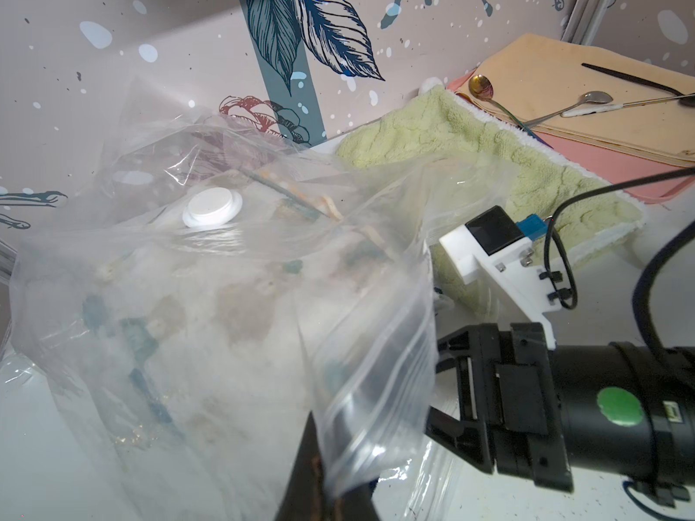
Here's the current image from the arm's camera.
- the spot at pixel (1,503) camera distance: 28.0 cm
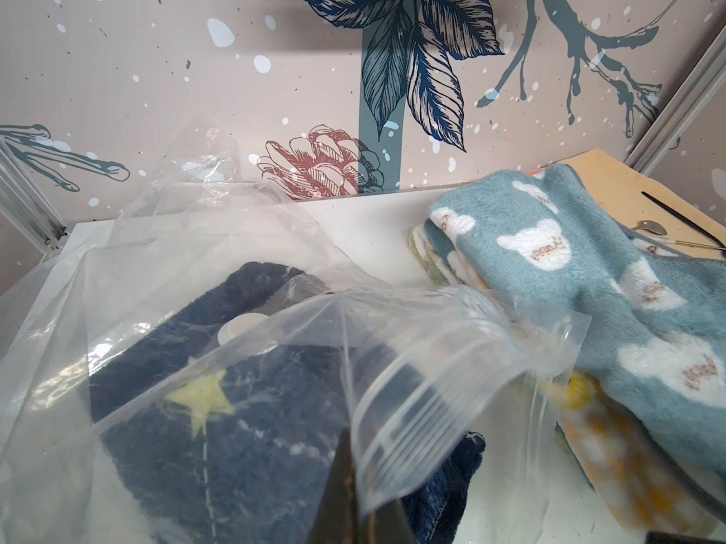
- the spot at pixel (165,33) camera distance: 39.0 cm
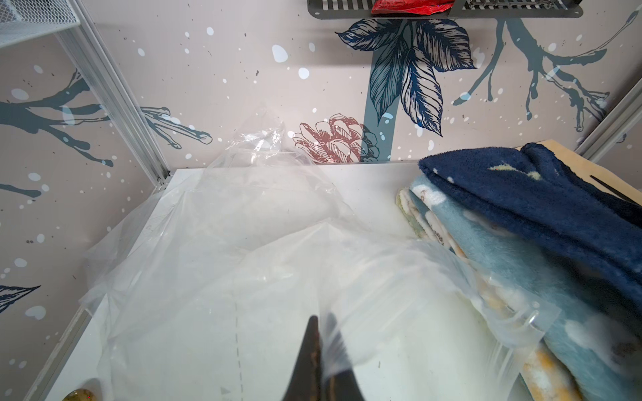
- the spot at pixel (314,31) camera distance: 45.1 cm
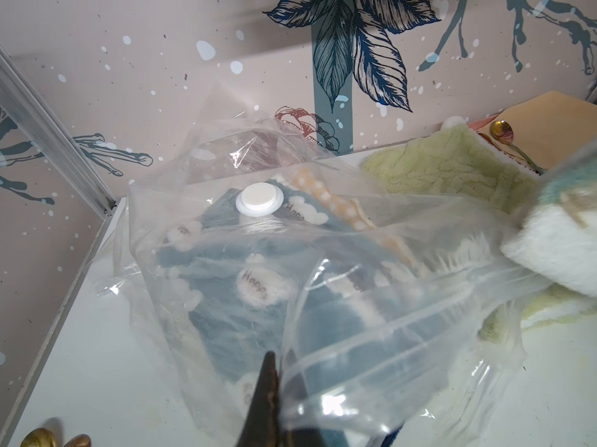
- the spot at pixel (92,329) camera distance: 37.2 cm
